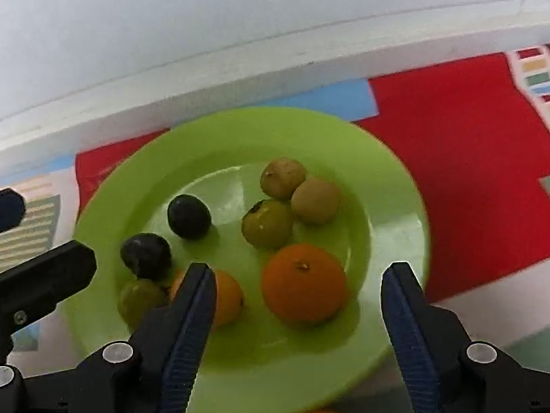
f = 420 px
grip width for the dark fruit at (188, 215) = 0.03 m
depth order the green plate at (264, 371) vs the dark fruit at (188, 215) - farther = the dark fruit
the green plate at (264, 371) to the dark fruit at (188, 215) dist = 0.10 m
